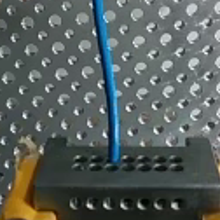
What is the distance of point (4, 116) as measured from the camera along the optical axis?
409 millimetres

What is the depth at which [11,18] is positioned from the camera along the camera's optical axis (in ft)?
1.249

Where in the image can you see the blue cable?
(102, 11)

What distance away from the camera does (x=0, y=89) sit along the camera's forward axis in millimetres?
399

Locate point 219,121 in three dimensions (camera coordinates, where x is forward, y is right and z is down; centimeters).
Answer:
(40.3, 8.4, 0.9)

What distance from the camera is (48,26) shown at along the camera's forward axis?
0.382m

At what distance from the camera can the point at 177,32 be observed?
381 millimetres

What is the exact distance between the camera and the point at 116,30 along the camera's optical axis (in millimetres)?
382

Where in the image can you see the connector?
(128, 170)

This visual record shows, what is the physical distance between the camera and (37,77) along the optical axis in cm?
39.8

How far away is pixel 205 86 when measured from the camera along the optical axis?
0.394 meters

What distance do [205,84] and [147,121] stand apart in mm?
53

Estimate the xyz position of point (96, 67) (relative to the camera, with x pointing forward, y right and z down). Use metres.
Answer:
(0.390, -0.010, -0.032)
